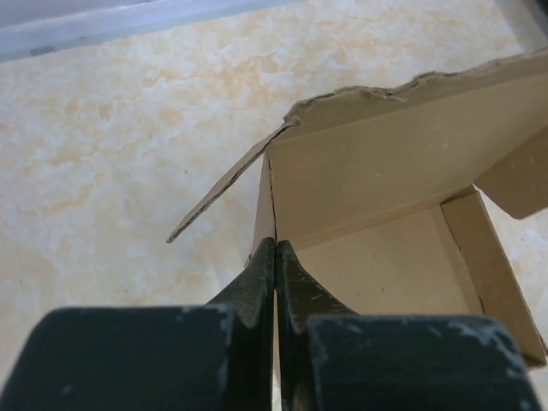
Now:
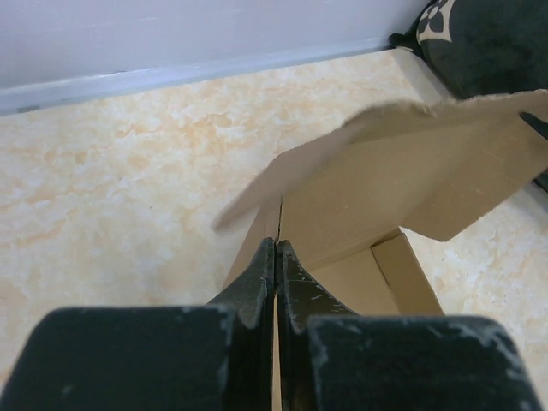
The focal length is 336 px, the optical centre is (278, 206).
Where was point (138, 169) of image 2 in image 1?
[170, 125]
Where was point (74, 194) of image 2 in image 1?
[101, 155]
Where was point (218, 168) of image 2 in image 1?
[263, 124]
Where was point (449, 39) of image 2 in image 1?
out of view
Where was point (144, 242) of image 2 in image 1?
[180, 212]
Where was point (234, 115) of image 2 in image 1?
[280, 57]
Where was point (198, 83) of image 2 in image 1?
[237, 16]
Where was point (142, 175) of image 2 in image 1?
[175, 132]
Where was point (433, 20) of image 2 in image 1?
out of view
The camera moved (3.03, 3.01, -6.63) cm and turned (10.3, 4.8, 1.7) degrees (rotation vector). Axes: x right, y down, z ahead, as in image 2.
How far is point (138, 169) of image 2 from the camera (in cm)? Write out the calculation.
In image 1: (170, 125)
Lens distortion: small
Corrected for the turn = (170, 125) rotated by (-10.3, -4.8, -1.7) degrees = (140, 189)
Disparity in y = 189 - 169 = 20 px
Pixels from centre = 189 - 206 = -17 px
Depth = (focal length * move down - pixels from centre * move ahead) / disparity = (336 * 3.01 - (-17) * (-6.63)) / 20 = (1011.36 - 112.71) / 20 = 898.65 / 20 = 44.9 cm
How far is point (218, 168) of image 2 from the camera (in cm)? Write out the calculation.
In image 1: (263, 124)
Lens distortion: small
Corrected for the turn = (263, 124) rotated by (-10.3, -4.8, -1.7) degrees = (234, 186)
Disparity in y = 186 - 168 = 18 px
Pixels from centre = 186 - 206 = -20 px
Depth = (focal length * move down - pixels from centre * move ahead) / disparity = (336 * 3.01 - (-20) * (-6.63)) / 18 = (1011.36 - 132.6) / 18 = 878.76 / 18 = 48.8 cm
